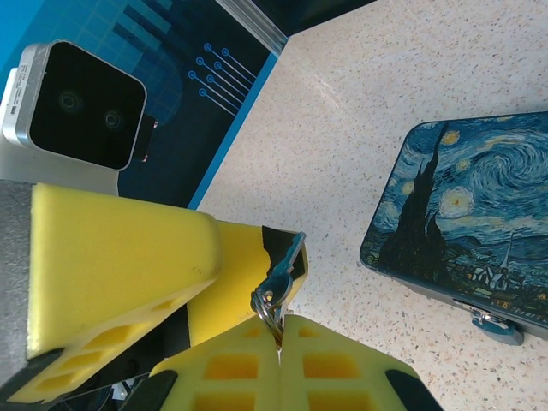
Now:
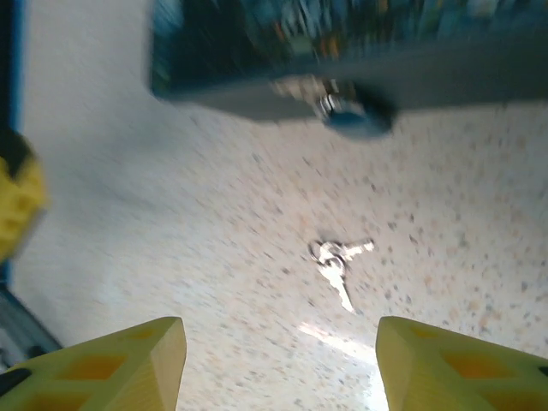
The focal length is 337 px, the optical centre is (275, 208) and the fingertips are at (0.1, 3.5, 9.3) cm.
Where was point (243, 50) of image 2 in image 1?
[441, 272]
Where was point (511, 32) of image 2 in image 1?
out of view
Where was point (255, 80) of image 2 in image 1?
[444, 292]
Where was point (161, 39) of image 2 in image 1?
[377, 231]
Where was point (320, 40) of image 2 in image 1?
[496, 293]
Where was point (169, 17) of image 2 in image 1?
[387, 220]
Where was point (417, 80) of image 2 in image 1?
out of view
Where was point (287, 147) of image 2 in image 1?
[431, 316]
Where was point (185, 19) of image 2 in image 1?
[399, 227]
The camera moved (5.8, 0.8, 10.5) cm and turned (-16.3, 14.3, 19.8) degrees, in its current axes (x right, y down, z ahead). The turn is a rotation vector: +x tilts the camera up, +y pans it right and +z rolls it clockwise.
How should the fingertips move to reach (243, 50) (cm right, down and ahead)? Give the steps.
Match in image 1: (441, 272)
Lens distortion: small
With the camera's turn undone = (441, 272) rotated by (16.3, -14.3, -19.8) degrees = (343, 134)
Disparity in x = 343 − 243 = 100 px
Pixels from centre = 343 − 275 = 68 px
Depth = (focal length × move right − pixels from centre × move ahead) ÷ disparity = (337 × 5.8 − 68 × 10.5) ÷ 100 = (1954.6 − 714) ÷ 100 = 1240.6 ÷ 100 = 12.4 cm
Right of the camera = (x − centre x) × depth ÷ focal length = (243 − 275) × 12.4 ÷ 337 = -1.2 cm
Down from the camera = (y − centre y) × depth ÷ focal length = (50 − 208) × 12.4 ÷ 337 = -5.8 cm
Offset = (right, down, depth) − fingertips = (-1.2, -5.8, 12.4) − (0.1, 3.5, 9.3) = (-1.3, -9.3, 3.1) cm
Between the fingers? no
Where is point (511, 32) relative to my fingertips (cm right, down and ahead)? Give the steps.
Match in image 1: out of view, so can't triangulate
Depth ≈ 7.4 cm
Right of the camera = (x − centre x) × depth ÷ focal length = (511 − 275) × 7.4 ÷ 337 = 5.2 cm
Down from the camera = (y − centre y) × depth ÷ focal length = (32 − 208) × 7.4 ÷ 337 = -3.9 cm
Offset = (right, down, depth) − fingertips = (5.2, -3.9, 7.4) − (0.1, 3.5, 9.3) = (5.1, -7.4, -1.9) cm
Between the fingers? no
